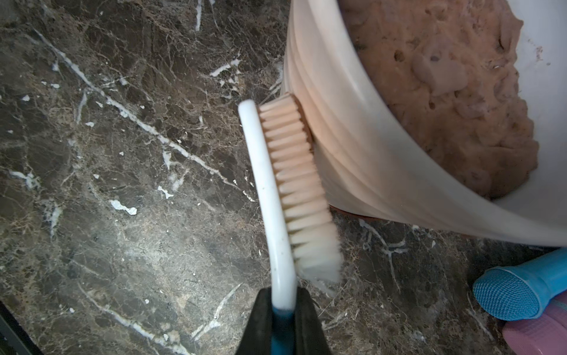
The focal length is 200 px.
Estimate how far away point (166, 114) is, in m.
0.227
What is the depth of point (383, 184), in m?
0.080
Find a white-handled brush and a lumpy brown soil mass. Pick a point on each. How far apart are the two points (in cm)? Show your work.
White-handled brush: pixel (302, 237), depth ~ 8.5 cm
Lumpy brown soil mass: pixel (436, 49), depth ~ 14.0 cm
Gap across the image ~ 14.8 cm
Depth gap = 14.0 - 8.5 = 5.5 cm
Distance = sqrt(gap across the image**2 + depth gap**2) = sqrt(14.8**2 + 5.5**2) = 15.8 cm
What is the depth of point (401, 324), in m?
0.234
